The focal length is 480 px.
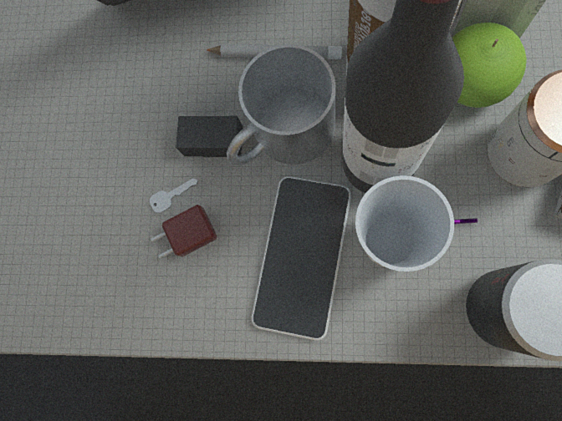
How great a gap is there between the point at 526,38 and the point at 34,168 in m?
0.550

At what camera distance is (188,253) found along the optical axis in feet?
1.612

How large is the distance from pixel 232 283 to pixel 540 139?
30.6 cm

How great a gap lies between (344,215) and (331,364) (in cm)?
75.0

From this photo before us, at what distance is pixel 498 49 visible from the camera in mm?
427

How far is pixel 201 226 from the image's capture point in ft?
1.577

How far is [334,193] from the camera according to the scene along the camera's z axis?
1.588 feet

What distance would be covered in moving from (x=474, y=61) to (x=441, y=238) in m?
0.171

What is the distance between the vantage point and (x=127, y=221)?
0.511 m

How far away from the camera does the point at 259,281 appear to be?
1.558 ft

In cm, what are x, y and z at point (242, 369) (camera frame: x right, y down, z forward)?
(-9.3, 38.2, 115.4)

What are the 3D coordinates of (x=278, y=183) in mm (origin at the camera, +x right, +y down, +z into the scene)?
(-3, -28, 501)

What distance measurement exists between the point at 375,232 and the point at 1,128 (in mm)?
431

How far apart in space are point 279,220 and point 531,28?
337 mm

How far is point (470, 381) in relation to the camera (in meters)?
1.092

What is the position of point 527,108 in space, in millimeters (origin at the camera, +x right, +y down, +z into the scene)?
(198, -82, 381)

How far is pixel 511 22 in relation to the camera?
453 mm

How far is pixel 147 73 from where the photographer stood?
543mm
